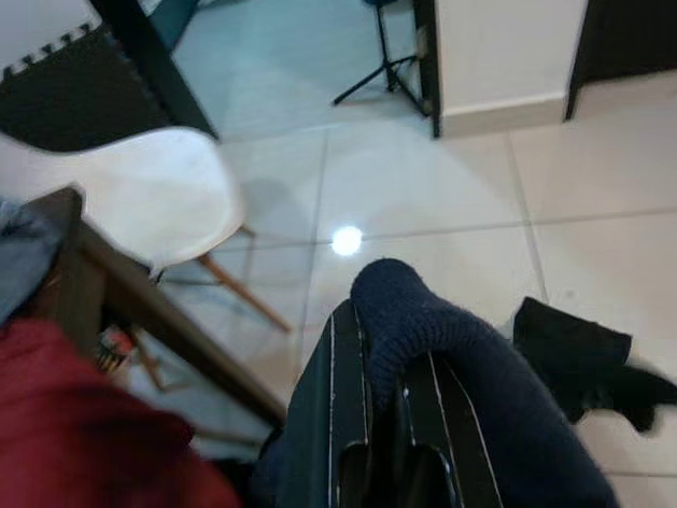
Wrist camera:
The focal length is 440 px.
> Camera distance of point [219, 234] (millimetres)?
826
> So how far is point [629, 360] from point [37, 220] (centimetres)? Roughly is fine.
100
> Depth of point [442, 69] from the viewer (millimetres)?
1217
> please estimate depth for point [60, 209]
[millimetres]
401
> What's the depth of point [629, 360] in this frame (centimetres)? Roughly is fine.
86
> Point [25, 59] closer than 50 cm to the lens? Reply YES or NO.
NO
